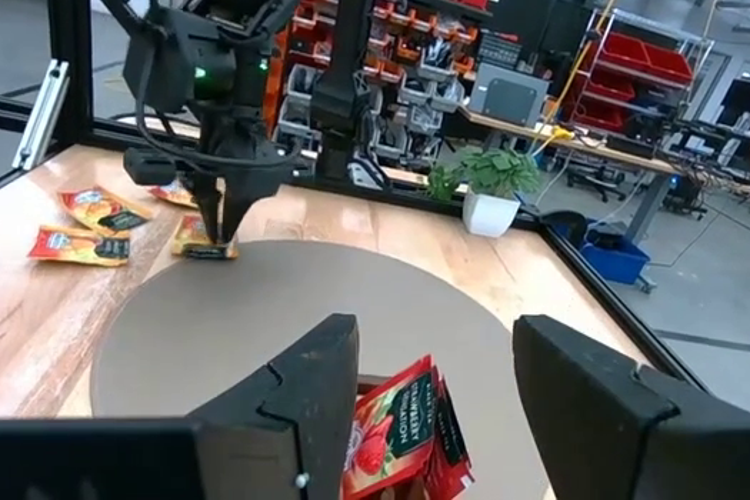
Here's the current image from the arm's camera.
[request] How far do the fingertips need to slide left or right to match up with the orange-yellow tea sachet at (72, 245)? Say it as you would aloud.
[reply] left twelve inches
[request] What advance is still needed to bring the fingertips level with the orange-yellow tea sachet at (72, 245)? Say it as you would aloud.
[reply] twelve inches
